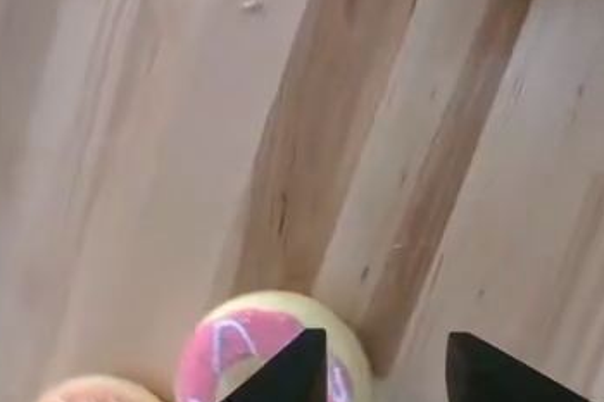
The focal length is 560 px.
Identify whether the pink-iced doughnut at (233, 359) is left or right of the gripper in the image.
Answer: left
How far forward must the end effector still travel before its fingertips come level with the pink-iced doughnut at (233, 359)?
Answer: 10.8 cm
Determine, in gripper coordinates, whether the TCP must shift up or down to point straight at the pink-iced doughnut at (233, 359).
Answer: down
